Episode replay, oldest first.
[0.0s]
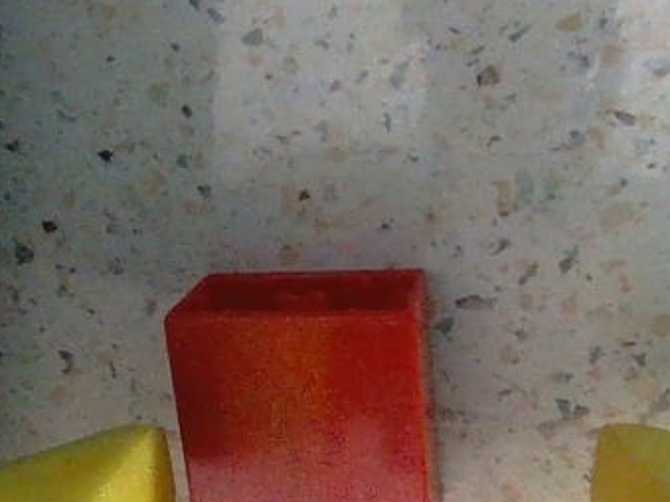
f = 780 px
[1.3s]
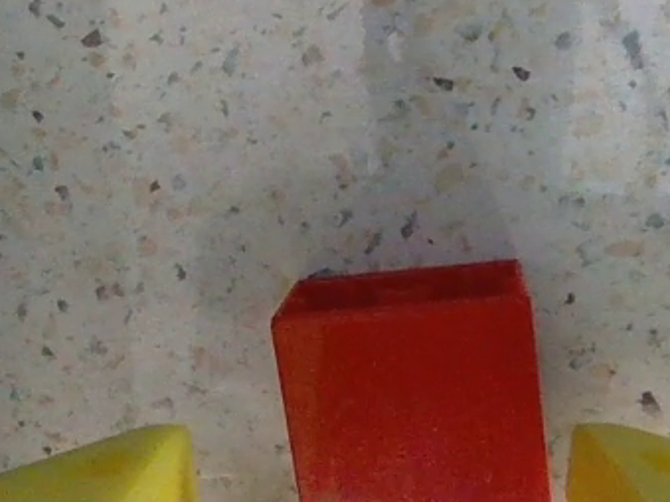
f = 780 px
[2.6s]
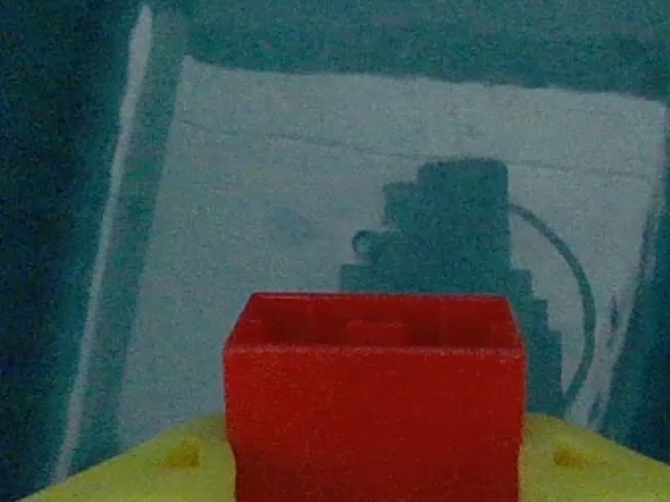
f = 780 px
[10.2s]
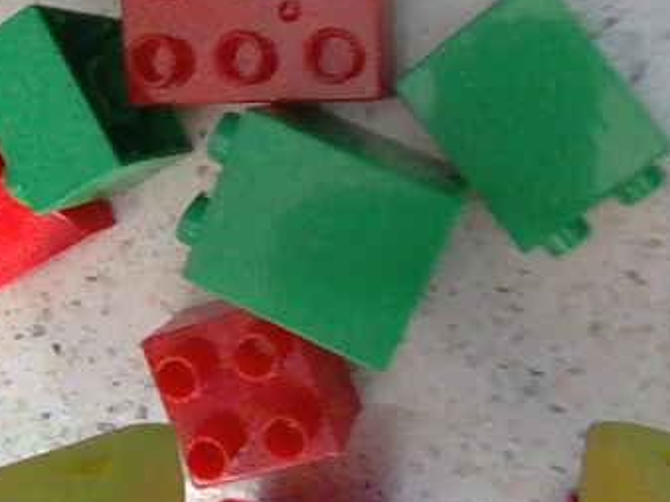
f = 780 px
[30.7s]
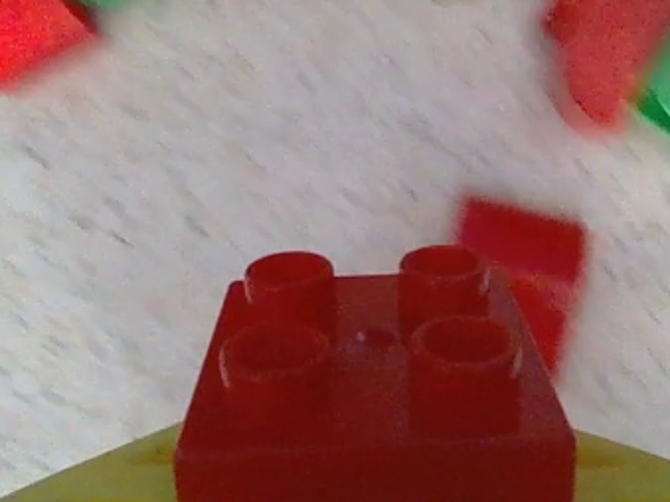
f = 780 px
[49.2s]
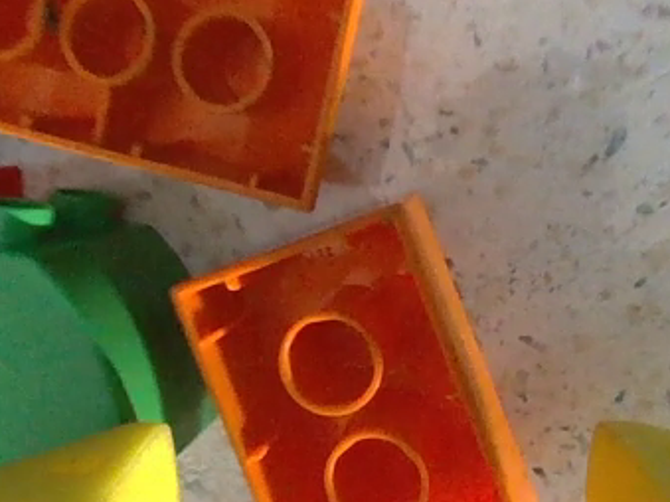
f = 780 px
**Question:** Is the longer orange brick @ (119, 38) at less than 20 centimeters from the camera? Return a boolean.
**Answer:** True

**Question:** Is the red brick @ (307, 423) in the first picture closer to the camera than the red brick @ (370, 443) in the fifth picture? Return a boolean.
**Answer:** False

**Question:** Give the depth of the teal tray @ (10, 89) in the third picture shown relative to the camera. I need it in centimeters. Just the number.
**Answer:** 16.1

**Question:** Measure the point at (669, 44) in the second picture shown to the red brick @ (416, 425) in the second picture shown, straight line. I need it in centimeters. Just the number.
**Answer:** 5.7

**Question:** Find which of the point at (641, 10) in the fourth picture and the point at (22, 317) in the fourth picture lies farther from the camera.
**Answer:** point at (22, 317) in the fourth picture

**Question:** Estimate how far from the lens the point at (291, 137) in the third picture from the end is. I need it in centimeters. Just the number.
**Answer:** 12.4

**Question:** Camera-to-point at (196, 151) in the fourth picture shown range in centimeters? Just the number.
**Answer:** 16.1

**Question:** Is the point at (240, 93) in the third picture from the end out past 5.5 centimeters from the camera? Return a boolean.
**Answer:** True

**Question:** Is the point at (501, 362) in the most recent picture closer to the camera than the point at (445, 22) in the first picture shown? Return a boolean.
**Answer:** False

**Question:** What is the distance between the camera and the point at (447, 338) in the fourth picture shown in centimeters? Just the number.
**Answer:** 15.8

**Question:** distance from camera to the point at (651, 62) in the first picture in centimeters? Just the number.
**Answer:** 9.1

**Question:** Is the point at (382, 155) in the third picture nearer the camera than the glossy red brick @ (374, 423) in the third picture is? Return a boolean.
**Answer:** False

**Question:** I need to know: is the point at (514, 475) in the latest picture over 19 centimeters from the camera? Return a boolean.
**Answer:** False

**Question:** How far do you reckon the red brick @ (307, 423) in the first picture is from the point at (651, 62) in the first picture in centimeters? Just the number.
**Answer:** 6.1

